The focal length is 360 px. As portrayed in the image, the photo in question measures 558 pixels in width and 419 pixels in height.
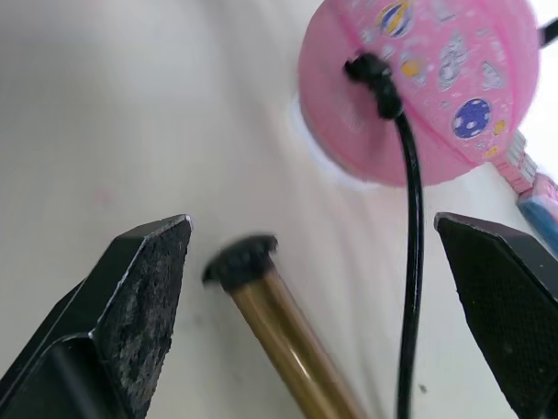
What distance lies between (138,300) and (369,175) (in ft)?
0.727

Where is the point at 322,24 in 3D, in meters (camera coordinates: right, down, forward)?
(0.031, -0.133, 0.253)

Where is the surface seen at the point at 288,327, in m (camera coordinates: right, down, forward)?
(0.005, 0.062, 0.190)

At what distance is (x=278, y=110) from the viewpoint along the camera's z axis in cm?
31.8

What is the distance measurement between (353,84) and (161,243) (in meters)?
0.201

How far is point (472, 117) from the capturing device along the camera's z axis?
0.222 m

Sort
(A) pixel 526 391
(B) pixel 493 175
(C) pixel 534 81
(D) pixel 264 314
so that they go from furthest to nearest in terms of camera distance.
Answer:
(B) pixel 493 175, (C) pixel 534 81, (D) pixel 264 314, (A) pixel 526 391

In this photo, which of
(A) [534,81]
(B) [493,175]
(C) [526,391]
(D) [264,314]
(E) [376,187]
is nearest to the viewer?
(C) [526,391]

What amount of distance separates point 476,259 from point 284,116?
10.27 inches

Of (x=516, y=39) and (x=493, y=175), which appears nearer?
(x=516, y=39)

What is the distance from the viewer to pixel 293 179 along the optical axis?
29.1cm

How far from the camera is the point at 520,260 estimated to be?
6.7 centimetres

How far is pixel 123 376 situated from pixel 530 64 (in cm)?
28.5

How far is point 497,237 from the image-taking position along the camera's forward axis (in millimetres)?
74

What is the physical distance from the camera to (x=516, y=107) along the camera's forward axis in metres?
0.232

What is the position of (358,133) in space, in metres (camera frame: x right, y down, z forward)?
(0.056, -0.054, 0.251)

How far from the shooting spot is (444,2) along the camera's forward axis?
0.210m

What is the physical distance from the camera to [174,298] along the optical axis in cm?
9.0

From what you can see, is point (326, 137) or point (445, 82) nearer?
point (445, 82)

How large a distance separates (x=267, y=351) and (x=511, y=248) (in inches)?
5.84

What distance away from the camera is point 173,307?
3.50 inches

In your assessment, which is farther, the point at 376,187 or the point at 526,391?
the point at 376,187

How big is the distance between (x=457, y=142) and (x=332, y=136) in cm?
8.4
